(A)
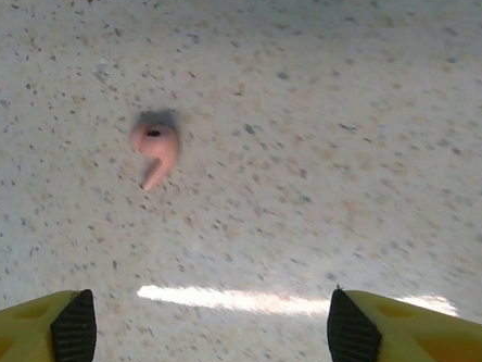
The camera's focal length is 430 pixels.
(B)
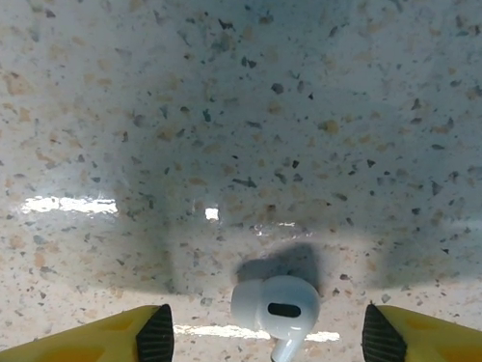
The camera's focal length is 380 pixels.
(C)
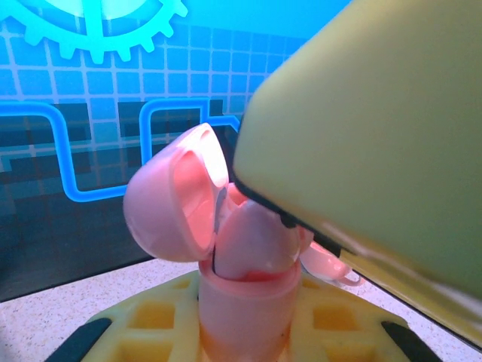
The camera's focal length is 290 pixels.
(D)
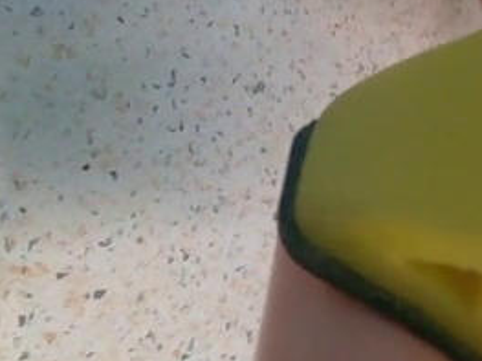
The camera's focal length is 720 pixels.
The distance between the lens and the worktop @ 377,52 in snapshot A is 16.8 centimeters.
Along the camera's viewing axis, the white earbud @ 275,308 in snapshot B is 8.9 centimeters out.
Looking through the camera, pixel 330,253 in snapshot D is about 5.7 centimeters away.
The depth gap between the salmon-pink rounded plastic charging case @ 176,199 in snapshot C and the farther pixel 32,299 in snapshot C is 40.1 centimeters.
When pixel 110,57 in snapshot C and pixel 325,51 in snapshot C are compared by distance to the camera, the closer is pixel 325,51 in snapshot C.
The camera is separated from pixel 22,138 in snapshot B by 8.5 centimeters.
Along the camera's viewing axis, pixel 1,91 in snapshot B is 8.0 centimeters out.
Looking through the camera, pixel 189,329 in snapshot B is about 10.9 centimeters away.
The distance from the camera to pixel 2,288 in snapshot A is 22.8 centimeters.
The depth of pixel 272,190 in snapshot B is 8.8 centimeters.
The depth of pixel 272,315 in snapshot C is 5.5 centimeters.
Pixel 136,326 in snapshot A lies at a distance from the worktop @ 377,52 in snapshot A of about 17.2 centimeters.
